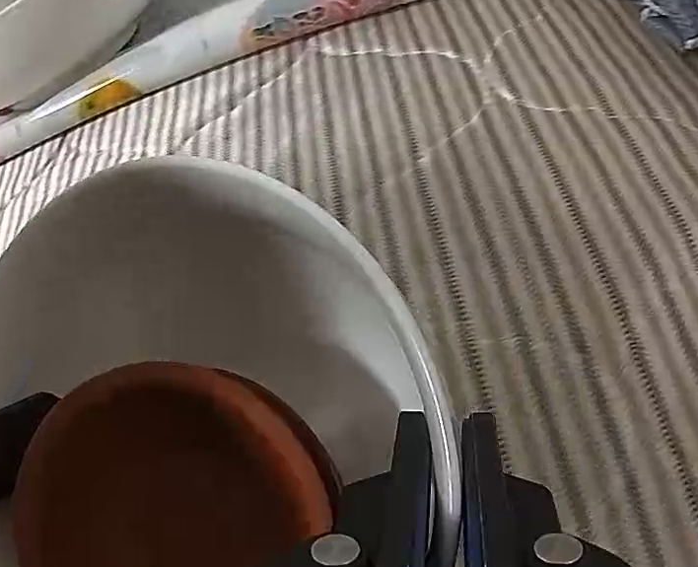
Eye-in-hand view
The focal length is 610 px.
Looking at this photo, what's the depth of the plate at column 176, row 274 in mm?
147
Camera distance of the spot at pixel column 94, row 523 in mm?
118
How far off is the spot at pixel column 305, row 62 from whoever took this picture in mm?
285
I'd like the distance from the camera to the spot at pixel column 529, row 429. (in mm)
161
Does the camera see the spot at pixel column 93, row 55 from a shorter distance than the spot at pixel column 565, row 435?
No
